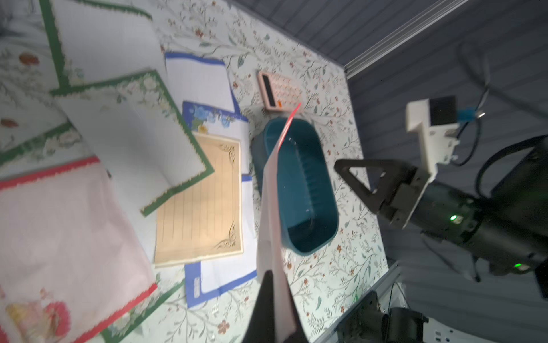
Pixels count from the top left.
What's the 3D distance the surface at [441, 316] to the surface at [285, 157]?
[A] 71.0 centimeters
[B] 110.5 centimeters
[A]
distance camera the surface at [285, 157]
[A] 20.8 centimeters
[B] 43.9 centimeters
[B]
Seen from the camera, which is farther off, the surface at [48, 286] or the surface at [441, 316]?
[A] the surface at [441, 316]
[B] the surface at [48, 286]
[A]
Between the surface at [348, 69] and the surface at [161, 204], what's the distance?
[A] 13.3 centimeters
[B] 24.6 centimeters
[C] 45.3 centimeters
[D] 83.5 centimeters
[D]
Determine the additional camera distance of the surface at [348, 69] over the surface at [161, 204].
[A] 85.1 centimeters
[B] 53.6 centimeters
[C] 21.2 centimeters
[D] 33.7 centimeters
[B]
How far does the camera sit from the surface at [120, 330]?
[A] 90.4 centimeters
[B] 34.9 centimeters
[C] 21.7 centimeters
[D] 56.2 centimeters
[C]
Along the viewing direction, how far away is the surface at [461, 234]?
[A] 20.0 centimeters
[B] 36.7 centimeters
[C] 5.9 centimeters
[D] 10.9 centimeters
[A]
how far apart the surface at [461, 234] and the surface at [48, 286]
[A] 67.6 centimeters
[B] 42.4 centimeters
[B]
